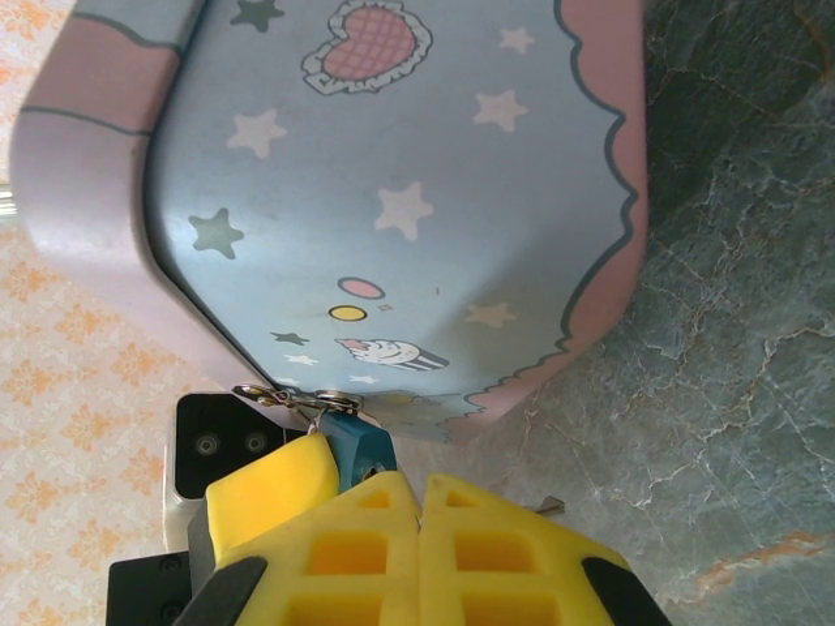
Q: how far are the fingertips from the small teal padlock seen at x=360, y=446? A rough figure will do. Tell me briefly. -> The small teal padlock seen at x=360, y=446 is located 1 inch from the end effector's fingertips.
